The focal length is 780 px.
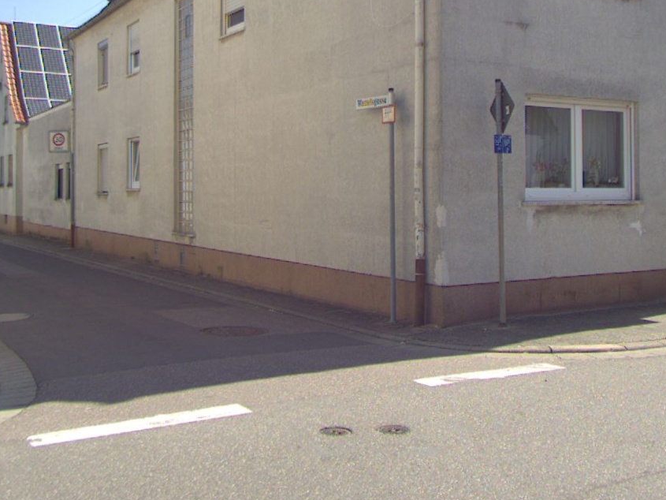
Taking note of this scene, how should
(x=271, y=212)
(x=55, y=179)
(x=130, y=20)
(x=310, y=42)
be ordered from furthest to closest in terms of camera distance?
(x=55, y=179)
(x=130, y=20)
(x=271, y=212)
(x=310, y=42)

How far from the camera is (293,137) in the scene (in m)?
11.5

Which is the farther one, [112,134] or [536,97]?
[112,134]

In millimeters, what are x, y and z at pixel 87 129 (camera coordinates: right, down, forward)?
(-6813, -3190, 20972)

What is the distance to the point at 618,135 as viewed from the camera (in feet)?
35.1

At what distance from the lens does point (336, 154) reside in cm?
1056

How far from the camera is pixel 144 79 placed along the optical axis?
663 inches

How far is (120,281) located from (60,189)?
12.8m

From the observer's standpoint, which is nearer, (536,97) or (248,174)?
(536,97)

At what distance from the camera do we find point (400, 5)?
9.20 metres

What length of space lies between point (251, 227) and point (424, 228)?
437 cm

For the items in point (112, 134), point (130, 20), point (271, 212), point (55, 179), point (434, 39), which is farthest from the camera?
point (55, 179)

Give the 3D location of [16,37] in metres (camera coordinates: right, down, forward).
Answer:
(-14.08, -9.02, 33.10)

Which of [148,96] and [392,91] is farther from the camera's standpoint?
[148,96]

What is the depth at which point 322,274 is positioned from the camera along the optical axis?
432 inches

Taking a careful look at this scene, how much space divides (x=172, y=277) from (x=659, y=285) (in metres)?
7.96

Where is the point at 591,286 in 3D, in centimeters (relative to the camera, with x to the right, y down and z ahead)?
(336, 44, 1046)

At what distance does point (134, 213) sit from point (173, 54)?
3.90 meters

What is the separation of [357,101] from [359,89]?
1.26 feet

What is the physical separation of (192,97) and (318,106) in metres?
4.65

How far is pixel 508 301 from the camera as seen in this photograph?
9.65 metres

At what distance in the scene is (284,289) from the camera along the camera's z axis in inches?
473

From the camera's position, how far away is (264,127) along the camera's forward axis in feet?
40.1
